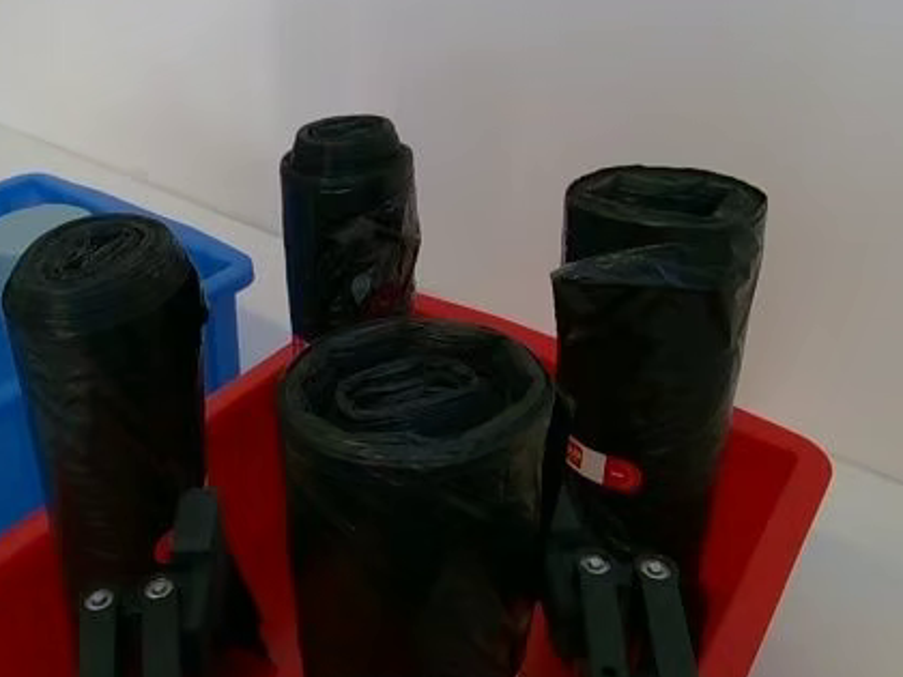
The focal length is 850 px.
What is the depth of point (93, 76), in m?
0.612
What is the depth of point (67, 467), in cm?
19.0
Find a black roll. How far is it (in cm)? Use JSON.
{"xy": [413, 422], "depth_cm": 13.7}
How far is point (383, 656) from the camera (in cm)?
15.2
